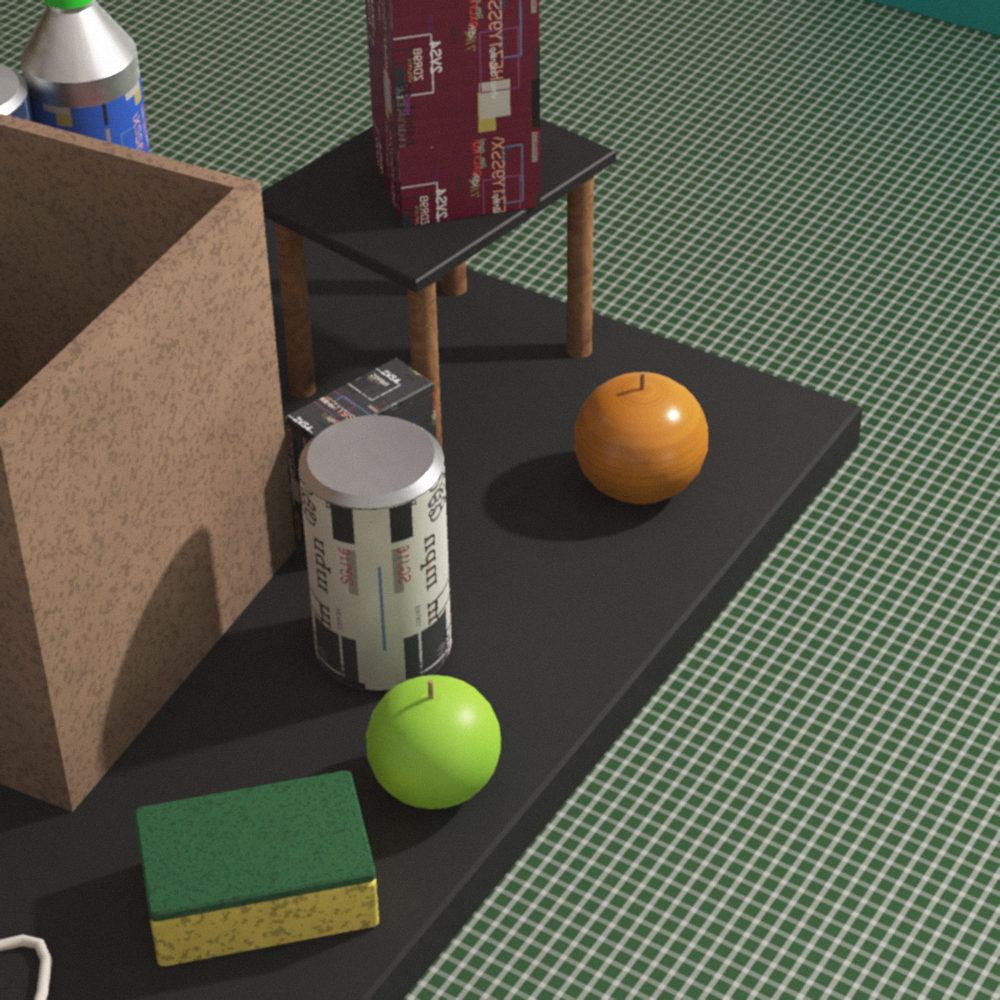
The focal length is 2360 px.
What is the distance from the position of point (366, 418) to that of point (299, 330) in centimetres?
19.7

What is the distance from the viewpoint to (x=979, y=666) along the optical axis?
7.670ft

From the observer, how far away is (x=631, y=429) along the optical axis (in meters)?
1.188

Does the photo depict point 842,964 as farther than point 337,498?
Yes

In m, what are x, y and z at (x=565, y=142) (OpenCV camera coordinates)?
(0.035, -0.191, 1.260)

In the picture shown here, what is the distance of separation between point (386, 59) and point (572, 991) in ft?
3.596

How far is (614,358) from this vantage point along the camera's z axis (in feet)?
4.353

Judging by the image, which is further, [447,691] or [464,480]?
[464,480]

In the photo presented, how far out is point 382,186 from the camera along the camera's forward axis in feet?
4.034

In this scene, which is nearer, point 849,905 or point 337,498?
point 337,498

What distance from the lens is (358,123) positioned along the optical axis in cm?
314.3

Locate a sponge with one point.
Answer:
[256, 867]

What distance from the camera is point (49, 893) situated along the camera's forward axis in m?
1.035

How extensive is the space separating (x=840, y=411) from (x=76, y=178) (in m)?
0.436

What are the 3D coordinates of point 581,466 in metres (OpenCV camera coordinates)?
(0.042, -0.017, 1.217)

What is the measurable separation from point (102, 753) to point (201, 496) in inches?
4.98

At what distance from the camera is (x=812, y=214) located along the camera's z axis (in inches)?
116.47

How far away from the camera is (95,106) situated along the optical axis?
4.453 feet
